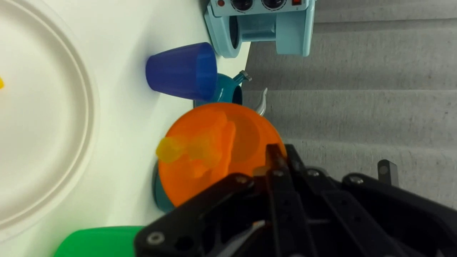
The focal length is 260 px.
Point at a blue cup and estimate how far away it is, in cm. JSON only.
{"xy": [181, 69], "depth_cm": 32.6}
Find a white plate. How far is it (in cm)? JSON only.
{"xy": [48, 93], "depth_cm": 21.8}
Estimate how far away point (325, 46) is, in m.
1.177
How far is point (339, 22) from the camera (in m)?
1.269
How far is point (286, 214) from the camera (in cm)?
9.1
